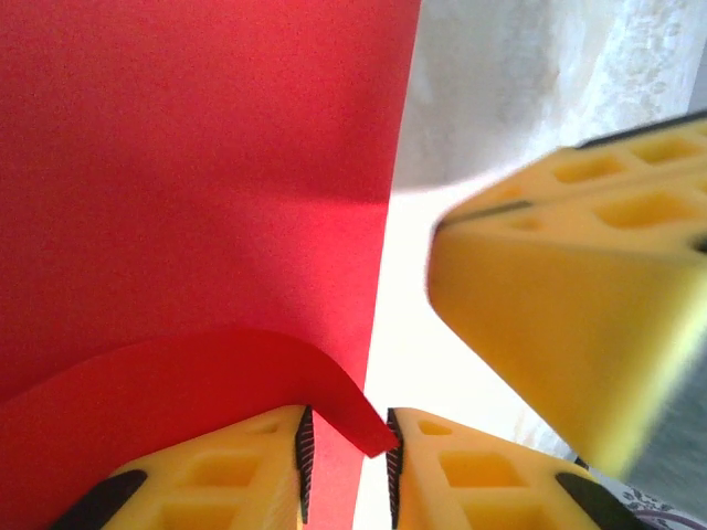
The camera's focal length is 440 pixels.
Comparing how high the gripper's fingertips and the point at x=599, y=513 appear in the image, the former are higher.
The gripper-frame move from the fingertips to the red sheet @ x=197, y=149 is 2.2 cm left, 6.0 cm up and 0.5 cm back.
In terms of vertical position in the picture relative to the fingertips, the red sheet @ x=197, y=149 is further up.
